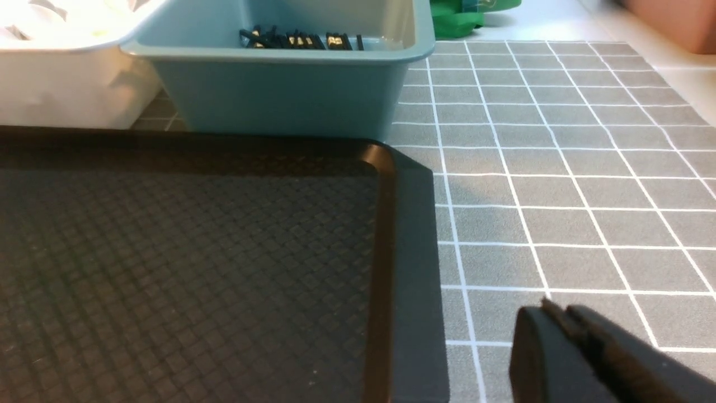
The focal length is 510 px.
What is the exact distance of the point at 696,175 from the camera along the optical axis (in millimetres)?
395

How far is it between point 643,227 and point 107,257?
0.355 meters

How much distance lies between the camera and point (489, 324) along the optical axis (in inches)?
11.22

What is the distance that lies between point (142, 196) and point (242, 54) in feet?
0.417

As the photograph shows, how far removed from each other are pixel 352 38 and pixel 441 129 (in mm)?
228

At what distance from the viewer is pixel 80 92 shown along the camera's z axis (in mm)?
405

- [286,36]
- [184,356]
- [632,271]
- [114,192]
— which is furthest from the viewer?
[286,36]

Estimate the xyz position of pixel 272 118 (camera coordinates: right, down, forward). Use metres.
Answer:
(-0.077, -0.074, 0.407)

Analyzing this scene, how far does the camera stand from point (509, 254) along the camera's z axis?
32.9 centimetres

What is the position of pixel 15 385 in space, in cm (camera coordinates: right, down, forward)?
(-17.6, 8.7, 25.2)

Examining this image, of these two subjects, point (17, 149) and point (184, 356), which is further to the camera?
point (17, 149)

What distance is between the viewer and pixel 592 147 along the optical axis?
1.409ft

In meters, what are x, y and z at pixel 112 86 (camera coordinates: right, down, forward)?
(-0.205, -0.100, 0.409)

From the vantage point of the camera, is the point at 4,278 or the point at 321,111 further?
the point at 321,111

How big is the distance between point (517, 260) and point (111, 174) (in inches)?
12.17

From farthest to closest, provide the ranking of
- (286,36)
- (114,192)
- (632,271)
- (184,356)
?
(286,36) > (114,192) > (632,271) > (184,356)

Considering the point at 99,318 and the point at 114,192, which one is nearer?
the point at 99,318

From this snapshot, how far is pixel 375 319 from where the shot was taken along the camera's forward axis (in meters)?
0.283

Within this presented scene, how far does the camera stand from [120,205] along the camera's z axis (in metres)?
0.365

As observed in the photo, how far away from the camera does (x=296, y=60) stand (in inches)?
13.81

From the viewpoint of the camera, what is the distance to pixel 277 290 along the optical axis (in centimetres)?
30.2

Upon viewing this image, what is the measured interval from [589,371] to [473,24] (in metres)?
0.585

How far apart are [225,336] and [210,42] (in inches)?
13.43
